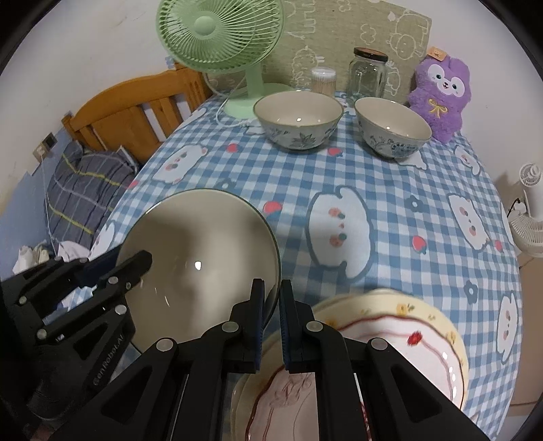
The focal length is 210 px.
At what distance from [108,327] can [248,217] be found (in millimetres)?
110

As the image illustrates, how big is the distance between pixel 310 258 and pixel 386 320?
103mm

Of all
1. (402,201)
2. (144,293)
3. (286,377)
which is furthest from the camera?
(402,201)

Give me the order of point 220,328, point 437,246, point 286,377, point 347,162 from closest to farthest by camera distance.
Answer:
point 220,328
point 286,377
point 437,246
point 347,162

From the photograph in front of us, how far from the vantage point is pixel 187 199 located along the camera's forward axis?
0.150 metres

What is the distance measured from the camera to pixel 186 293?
0.158 meters

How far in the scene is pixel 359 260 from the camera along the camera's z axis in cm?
20.5

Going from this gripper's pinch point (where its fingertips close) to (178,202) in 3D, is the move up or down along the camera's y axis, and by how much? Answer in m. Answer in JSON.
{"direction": "up", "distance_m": 0.061}

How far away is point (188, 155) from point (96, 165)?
2.341 feet

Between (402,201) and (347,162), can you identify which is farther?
(347,162)

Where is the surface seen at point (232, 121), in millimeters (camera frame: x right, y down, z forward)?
(-75, -224, 371)

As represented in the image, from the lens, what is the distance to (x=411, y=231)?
0.701 feet

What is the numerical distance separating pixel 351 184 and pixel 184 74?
52.1cm

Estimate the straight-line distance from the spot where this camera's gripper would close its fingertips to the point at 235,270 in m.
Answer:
0.039

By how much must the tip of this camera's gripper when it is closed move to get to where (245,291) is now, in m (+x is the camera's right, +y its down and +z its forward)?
(-0.019, 0.006, 0.019)

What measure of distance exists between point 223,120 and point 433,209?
0.409 meters

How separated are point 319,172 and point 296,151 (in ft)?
0.187

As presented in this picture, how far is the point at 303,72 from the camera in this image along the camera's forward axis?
39.7 cm

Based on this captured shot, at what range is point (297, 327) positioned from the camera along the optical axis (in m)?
0.079

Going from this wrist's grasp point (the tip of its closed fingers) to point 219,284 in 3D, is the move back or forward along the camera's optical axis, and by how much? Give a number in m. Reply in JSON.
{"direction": "forward", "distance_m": 0.030}

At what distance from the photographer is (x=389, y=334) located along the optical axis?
0.124 meters

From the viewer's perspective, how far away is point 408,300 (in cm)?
13.8

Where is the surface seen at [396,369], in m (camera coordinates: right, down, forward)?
(0.044, 0.048, 0.052)

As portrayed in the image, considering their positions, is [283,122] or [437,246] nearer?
[437,246]

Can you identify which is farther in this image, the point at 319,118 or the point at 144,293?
the point at 319,118

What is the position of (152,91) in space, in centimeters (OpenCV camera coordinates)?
(-37.0, -44.9, 46.8)

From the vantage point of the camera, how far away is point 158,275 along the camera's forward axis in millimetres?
152
